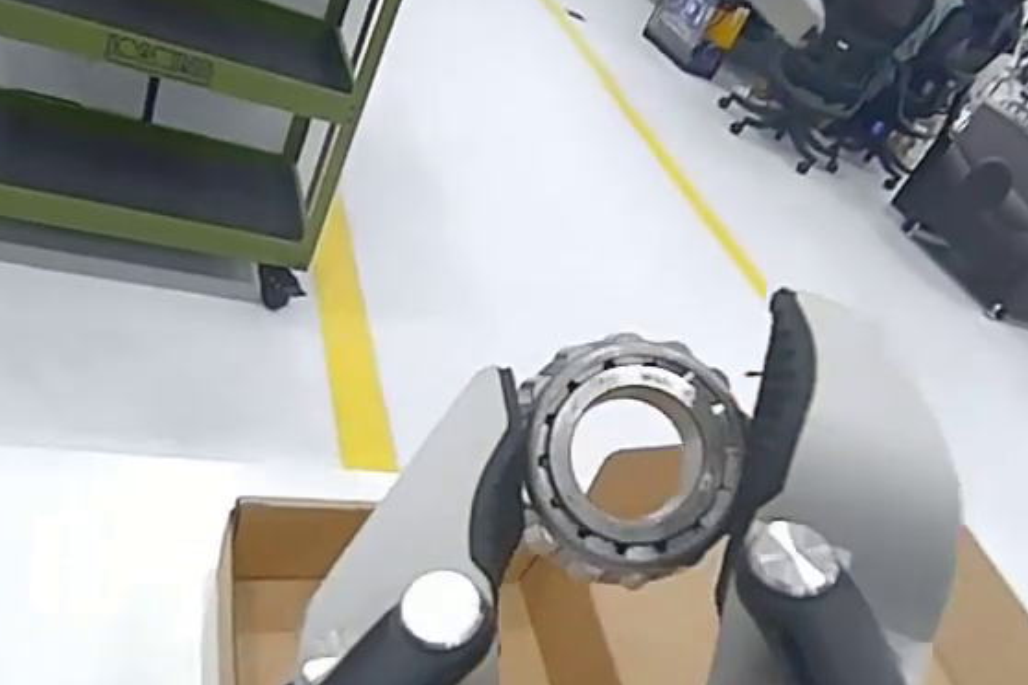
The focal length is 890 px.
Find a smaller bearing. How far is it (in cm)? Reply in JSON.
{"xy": [607, 545], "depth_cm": 12.0}
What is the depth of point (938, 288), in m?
3.756
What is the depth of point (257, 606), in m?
0.525
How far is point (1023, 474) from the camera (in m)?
2.770
